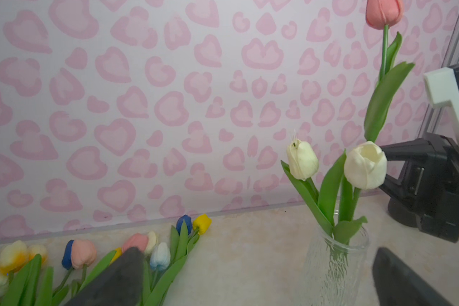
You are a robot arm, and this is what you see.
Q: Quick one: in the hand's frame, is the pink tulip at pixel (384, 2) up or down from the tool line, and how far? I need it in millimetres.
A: The up/down move of the end effector in its own frame that lines it up with the pink tulip at pixel (384, 2) is 81mm up.
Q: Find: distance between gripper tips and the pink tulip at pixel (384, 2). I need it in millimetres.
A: Roughly 266mm.
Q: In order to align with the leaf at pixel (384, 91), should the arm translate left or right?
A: Right, that's it.
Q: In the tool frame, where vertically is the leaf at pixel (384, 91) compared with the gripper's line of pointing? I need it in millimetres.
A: I'd say 15mm up.
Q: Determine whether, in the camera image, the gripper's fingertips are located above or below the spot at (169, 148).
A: The gripper's fingertips appear below the spot at (169, 148) in the camera image.
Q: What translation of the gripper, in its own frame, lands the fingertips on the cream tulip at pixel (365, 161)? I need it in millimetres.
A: It's 96mm right, 31mm down and 107mm forward in the gripper's frame.
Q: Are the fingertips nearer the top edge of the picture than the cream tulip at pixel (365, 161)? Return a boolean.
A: False.
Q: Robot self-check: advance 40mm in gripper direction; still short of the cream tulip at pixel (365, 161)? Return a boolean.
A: True
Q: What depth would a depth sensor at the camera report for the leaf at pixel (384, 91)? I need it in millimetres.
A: Looks like 215mm.
